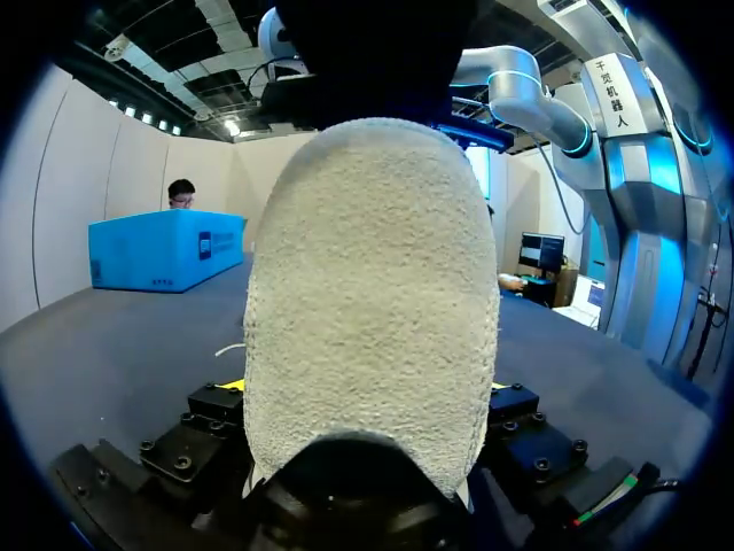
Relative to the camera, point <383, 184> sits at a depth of 56 mm.
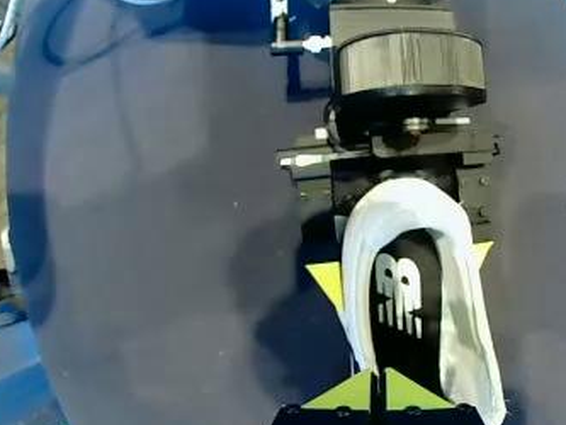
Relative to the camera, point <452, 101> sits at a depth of 131 mm.
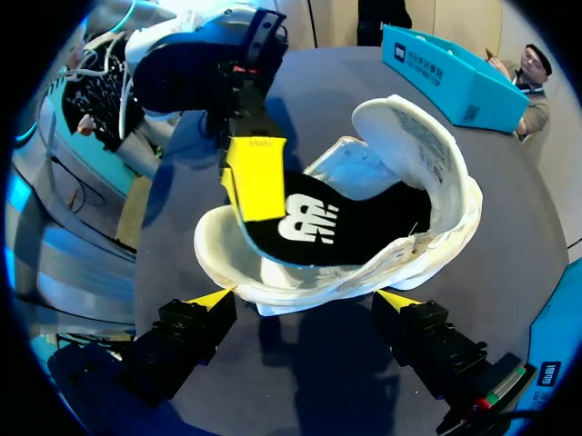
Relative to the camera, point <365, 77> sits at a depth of 359 mm.
